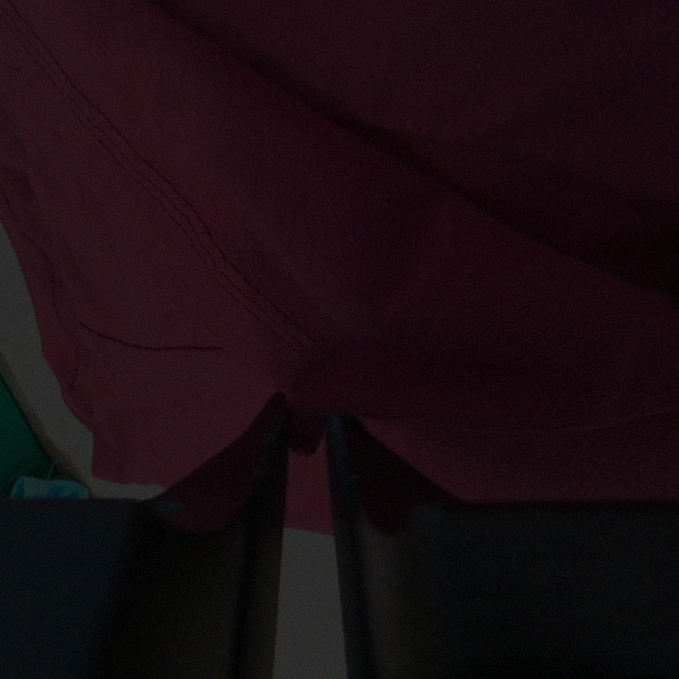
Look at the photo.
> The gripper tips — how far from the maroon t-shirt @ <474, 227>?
2.8 inches
